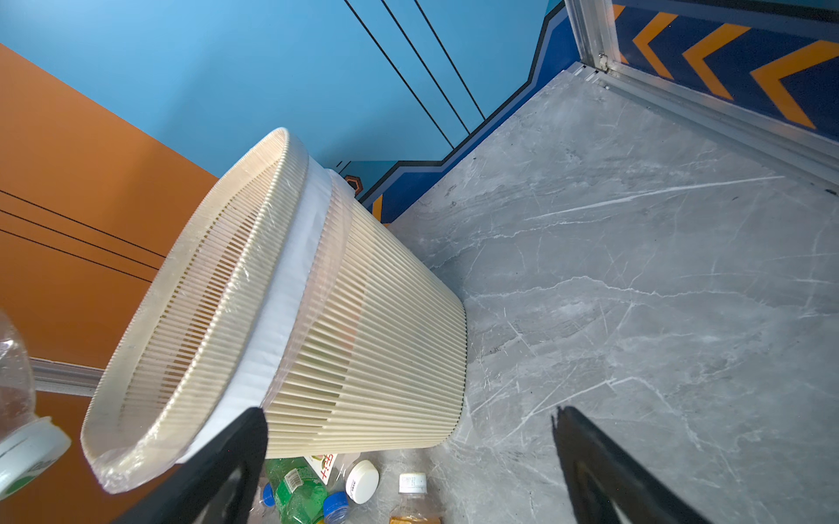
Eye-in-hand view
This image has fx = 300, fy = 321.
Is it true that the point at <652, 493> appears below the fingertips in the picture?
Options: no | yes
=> yes
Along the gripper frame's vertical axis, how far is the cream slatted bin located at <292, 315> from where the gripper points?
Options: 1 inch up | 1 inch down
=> 1 inch down
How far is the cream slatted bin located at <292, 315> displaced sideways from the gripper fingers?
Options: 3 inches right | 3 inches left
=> 3 inches left
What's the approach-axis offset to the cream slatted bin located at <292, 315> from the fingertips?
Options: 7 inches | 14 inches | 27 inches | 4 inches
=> 4 inches
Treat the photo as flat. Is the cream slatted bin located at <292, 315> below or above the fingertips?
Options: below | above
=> above
